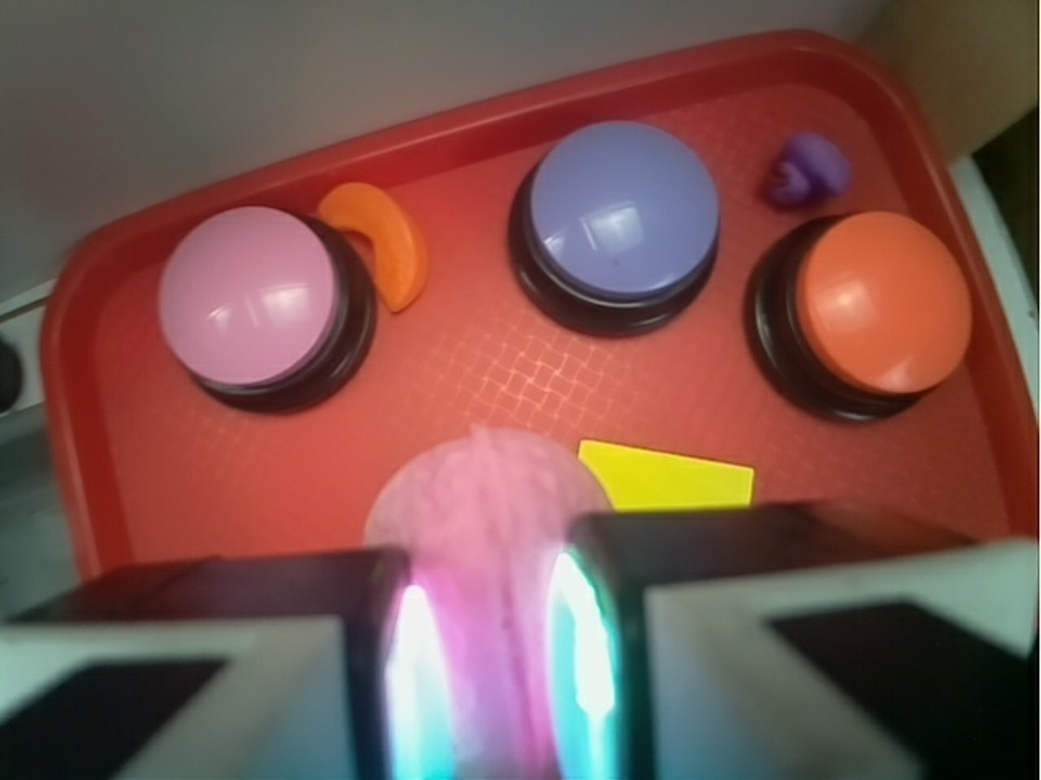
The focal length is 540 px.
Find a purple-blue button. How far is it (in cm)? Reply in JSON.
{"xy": [623, 212], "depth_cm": 19.7}
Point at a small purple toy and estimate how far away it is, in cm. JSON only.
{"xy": [810, 171], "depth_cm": 21.5}
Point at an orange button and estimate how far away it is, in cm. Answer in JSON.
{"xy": [884, 304], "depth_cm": 19.1}
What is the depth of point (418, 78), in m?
0.216
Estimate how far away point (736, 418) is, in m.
0.223
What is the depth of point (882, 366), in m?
0.191
